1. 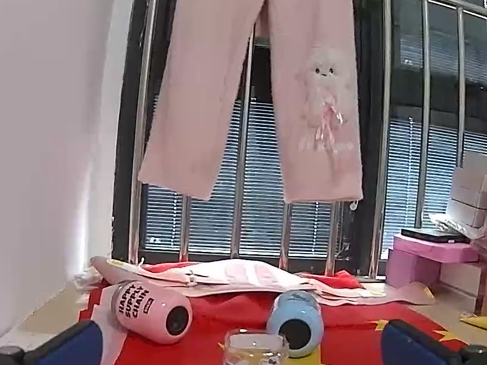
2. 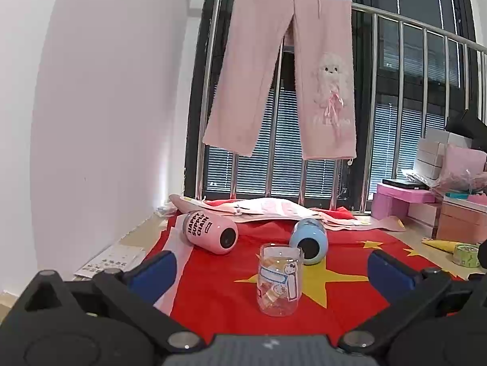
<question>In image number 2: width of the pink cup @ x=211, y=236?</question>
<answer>Something like 8cm.</answer>
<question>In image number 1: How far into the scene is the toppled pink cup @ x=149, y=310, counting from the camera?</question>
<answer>61cm, roughly.</answer>
